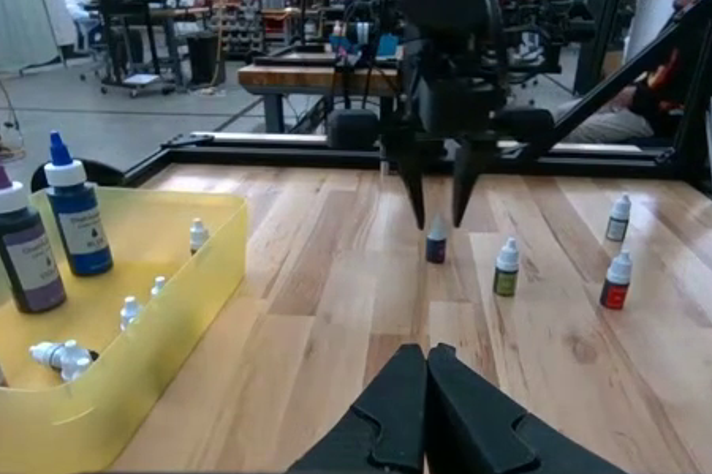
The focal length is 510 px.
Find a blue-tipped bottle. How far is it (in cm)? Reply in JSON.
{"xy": [71, 191], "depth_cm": 41.3}
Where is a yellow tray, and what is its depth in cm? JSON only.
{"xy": [48, 428], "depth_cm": 24.5}
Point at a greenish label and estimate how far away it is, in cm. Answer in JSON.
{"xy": [503, 282], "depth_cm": 42.8}
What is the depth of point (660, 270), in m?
0.480
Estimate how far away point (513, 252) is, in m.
0.418
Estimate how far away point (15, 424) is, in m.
0.245
